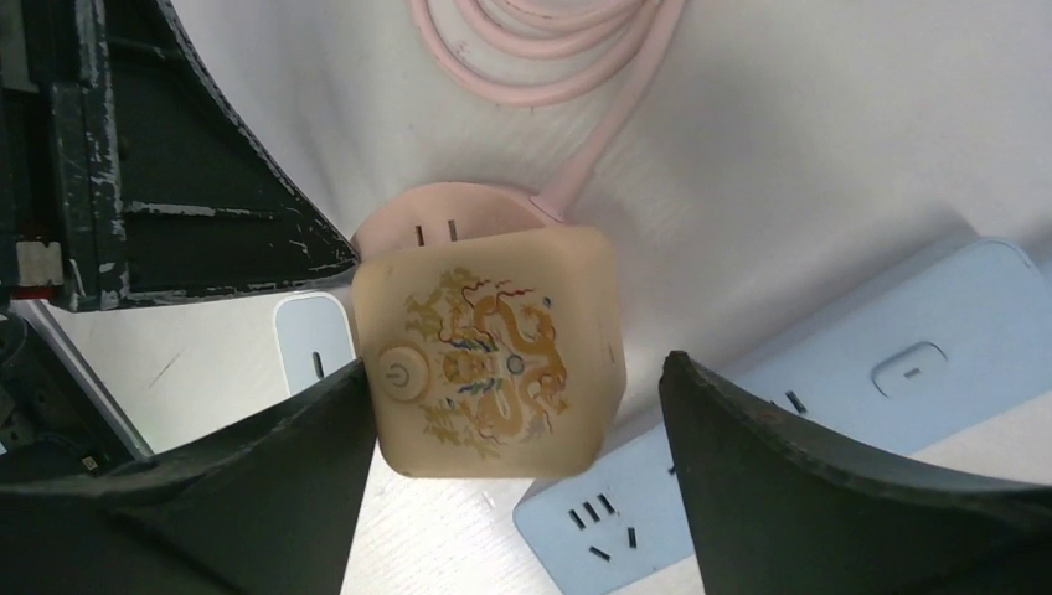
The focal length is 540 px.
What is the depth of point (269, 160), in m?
0.16
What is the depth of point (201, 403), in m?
0.27
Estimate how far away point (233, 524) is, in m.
0.07
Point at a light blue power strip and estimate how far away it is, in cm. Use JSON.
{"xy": [856, 372], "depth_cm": 14.9}
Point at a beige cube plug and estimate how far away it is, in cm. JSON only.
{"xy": [490, 353], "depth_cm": 11.7}
